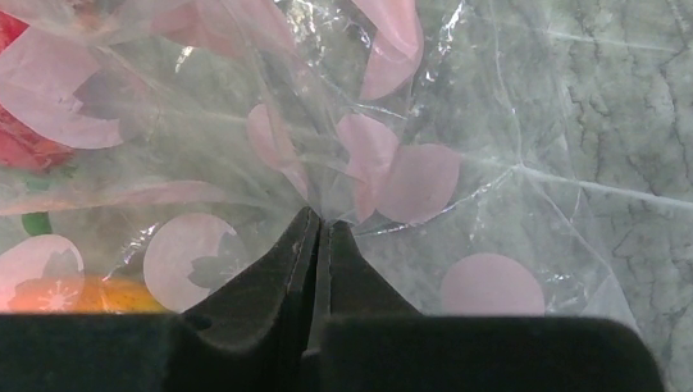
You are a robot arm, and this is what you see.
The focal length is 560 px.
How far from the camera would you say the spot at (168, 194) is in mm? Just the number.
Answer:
173
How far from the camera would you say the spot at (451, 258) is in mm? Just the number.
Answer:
175
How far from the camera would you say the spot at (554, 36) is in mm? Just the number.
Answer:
150
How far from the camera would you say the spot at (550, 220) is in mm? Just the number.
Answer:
169
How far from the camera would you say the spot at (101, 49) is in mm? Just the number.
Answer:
156
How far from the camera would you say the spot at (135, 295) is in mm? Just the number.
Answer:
172
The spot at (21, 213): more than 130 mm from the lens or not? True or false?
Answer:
True
